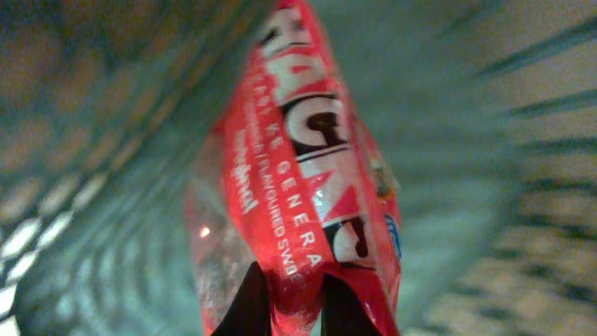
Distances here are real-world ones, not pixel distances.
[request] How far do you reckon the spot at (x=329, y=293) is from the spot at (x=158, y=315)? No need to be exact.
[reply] Approximately 22 centimetres
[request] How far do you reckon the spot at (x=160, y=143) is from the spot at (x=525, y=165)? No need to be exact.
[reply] Approximately 26 centimetres
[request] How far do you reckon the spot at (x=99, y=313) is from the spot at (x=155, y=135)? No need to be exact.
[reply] Approximately 15 centimetres
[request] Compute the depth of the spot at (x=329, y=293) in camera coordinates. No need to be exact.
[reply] Approximately 7 centimetres
